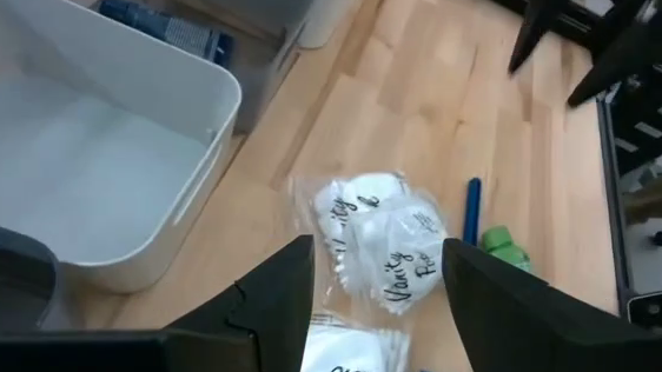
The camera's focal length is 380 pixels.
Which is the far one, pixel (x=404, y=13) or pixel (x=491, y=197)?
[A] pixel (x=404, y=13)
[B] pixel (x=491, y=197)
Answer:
A
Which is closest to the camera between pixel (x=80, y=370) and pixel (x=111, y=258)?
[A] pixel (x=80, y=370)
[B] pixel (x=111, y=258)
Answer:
A
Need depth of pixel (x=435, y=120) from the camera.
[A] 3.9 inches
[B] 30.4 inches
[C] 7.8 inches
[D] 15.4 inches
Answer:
D
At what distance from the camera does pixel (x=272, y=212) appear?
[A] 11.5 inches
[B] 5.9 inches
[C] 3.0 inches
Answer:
A
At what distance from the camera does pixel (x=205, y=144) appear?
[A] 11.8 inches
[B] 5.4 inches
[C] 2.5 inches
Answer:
A
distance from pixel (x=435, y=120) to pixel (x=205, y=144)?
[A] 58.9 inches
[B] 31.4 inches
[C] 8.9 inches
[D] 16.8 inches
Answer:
C
